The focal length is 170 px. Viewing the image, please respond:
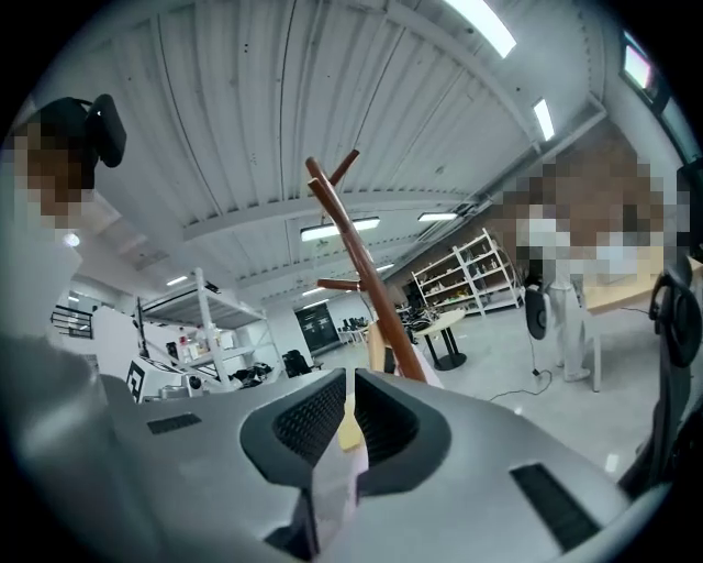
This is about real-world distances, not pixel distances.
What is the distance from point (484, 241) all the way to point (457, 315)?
2.397m

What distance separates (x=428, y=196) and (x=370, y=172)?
1420 millimetres

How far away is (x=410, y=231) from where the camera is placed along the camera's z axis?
14.068 ft

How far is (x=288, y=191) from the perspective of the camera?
5.505 ft

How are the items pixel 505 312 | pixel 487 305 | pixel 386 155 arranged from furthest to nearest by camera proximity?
1. pixel 487 305
2. pixel 505 312
3. pixel 386 155

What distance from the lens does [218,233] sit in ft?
5.074

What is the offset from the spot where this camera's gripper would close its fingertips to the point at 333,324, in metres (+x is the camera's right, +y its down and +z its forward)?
(-0.523, 1.107, 4.877)

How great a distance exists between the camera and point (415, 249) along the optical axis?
467.9 centimetres

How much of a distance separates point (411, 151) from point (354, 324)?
449.6cm

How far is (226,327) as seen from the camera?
204.6 cm

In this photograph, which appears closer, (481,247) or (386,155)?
(386,155)

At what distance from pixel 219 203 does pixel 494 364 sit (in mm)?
3845

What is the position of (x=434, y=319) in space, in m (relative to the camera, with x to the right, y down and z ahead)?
(1.365, 0.532, 2.532)

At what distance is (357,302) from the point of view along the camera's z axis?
5.287 m

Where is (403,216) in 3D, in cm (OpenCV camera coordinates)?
(111.8, -149.7, 328.2)

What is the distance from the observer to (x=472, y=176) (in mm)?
2459

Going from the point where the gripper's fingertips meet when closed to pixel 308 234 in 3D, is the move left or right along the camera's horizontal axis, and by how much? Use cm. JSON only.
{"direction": "left", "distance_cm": 54.4}

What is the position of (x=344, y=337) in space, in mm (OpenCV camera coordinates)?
(-198, 1550, 5024)

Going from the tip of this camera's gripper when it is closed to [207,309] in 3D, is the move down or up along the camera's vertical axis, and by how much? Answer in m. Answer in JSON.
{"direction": "down", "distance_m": 0.087}

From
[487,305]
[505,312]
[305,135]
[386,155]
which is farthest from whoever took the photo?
[487,305]

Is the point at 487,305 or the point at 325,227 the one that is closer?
the point at 325,227

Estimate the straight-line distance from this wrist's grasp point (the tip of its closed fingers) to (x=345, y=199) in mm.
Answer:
2303

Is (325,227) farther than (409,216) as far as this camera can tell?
No

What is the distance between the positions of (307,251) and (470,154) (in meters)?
3.394

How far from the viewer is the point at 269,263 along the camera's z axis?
3.082m

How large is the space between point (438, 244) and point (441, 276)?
90.3 cm

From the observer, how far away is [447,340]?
2.252 metres
